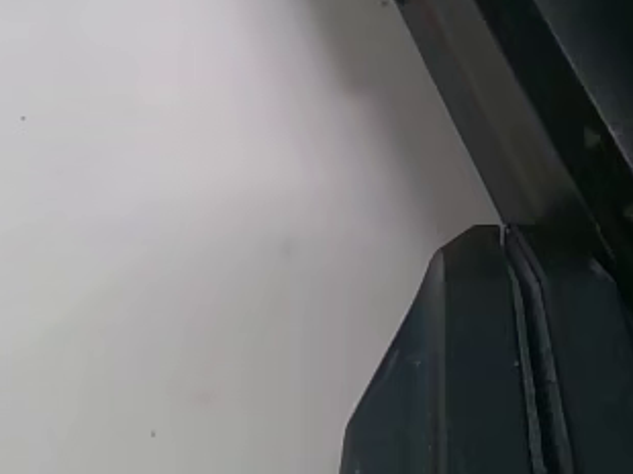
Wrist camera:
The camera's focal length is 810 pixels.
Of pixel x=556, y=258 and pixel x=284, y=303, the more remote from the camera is pixel x=284, y=303.
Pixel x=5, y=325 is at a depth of 107 mm.
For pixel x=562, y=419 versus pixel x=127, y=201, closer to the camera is pixel x=562, y=419.
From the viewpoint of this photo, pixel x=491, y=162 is 97 mm away.
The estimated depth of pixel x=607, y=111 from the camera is 77 mm.
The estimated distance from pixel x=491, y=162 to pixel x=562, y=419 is 42 mm.
